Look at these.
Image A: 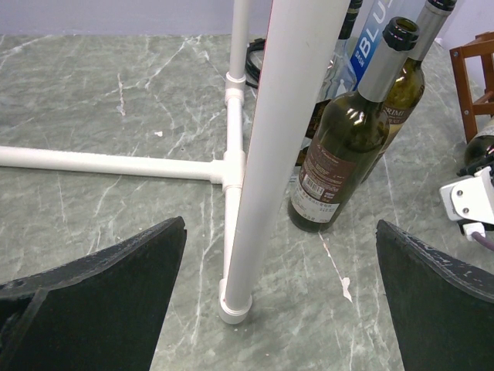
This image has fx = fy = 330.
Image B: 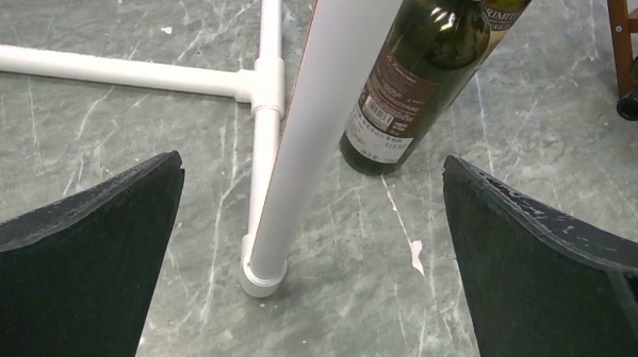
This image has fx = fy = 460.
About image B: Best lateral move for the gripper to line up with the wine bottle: right.
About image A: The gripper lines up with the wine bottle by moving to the right.
